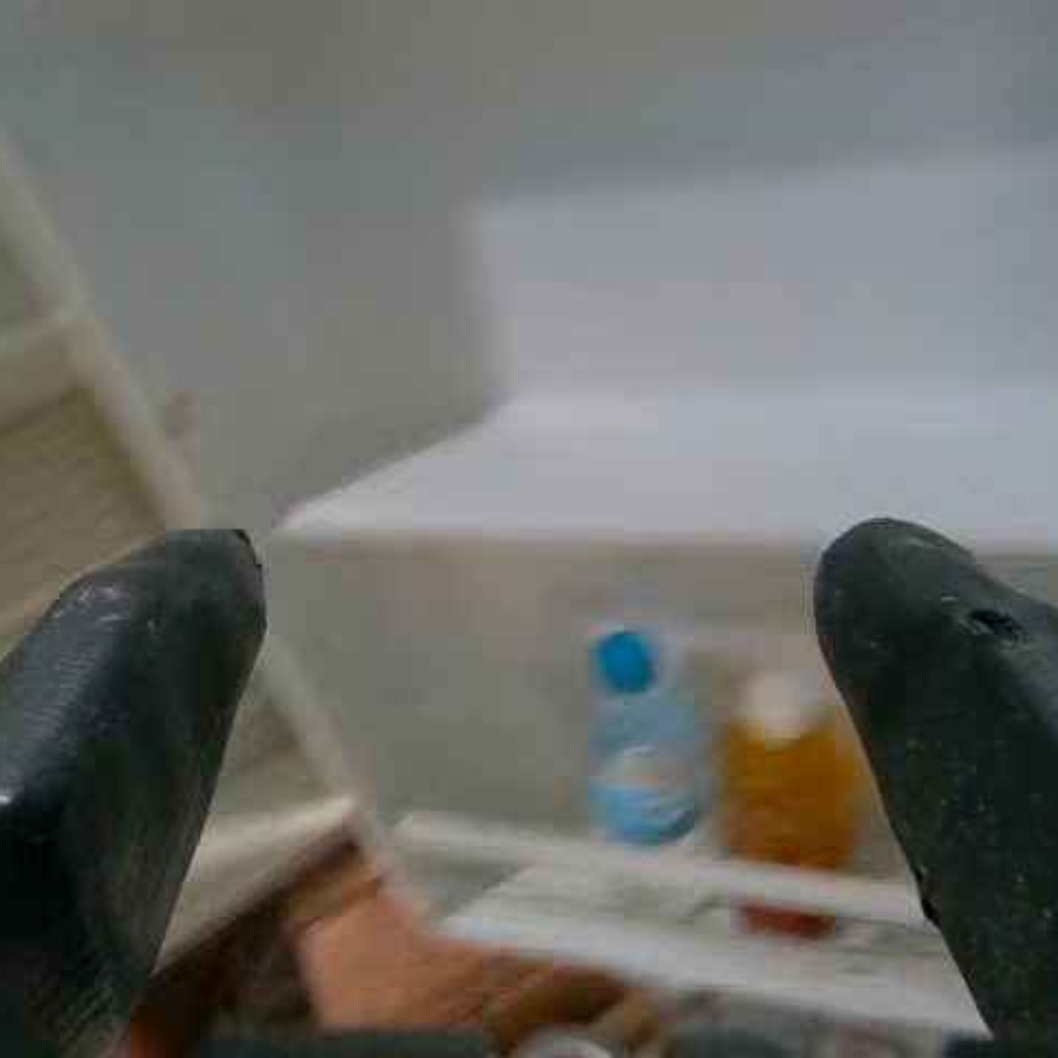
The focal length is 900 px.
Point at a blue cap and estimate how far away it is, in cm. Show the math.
Position in the image: (622, 655)
Opposite edges: (591, 662), (655, 662)
Span in pixels = 655 - 591 = 64 px
Real span ≈ 3.0 cm
Depth = focal length · real span / span in pixels = 900 · 3.0 / 64 = 42.2 cm
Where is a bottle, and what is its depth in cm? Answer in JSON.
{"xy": [651, 776], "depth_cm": 43.0}
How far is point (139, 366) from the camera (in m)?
0.325
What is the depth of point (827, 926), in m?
0.432
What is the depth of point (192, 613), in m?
0.082
